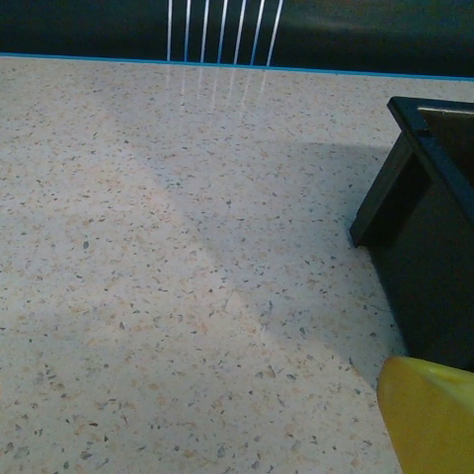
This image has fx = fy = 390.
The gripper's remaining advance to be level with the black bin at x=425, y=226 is 9.3 cm.
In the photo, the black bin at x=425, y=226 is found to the right of the gripper.
